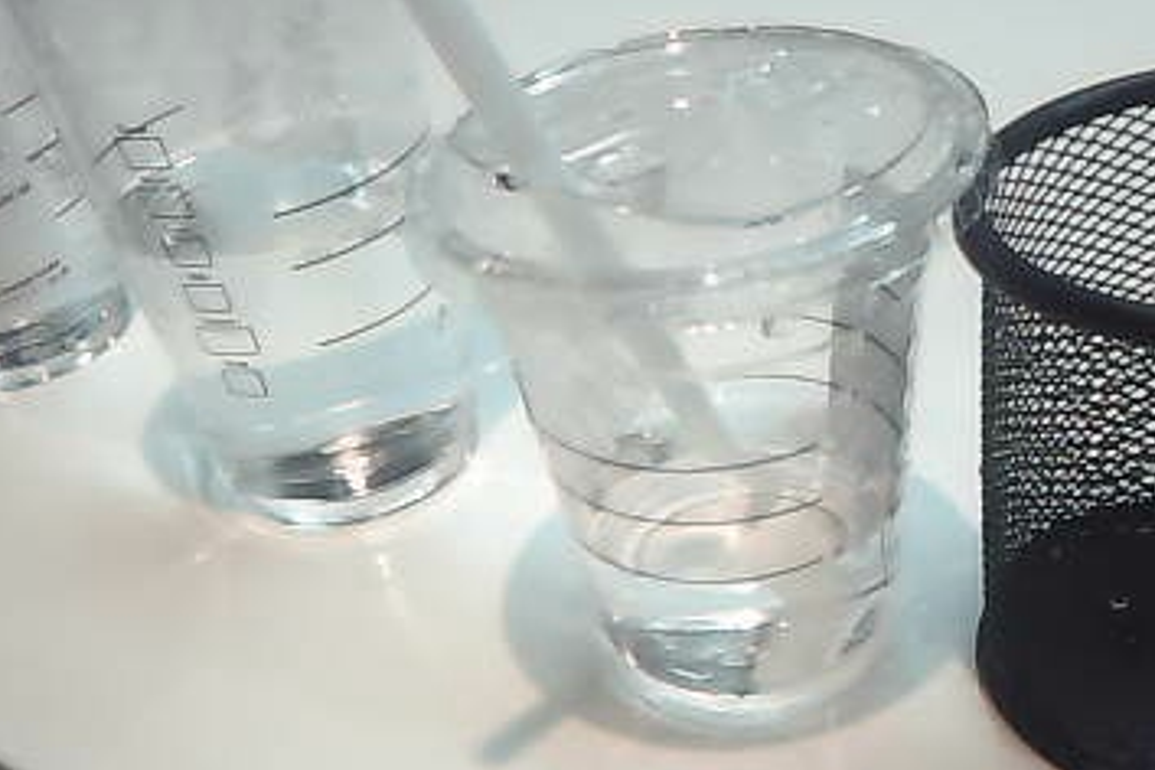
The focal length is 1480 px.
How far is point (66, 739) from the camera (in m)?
0.311
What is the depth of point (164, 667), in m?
0.325
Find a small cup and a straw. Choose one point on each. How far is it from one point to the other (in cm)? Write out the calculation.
Small cup: pixel (768, 171), depth ≈ 23.7 cm
Straw: pixel (553, 181), depth ≈ 22.5 cm
Gap across the image ≈ 3.4 cm
Depth gap = 23.7 - 22.5 = 1.2 cm
Straight-line distance = √(gap across the image² + depth gap²) = √(3.4² + 1.2²) = 3.6 cm
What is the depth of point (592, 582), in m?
0.285
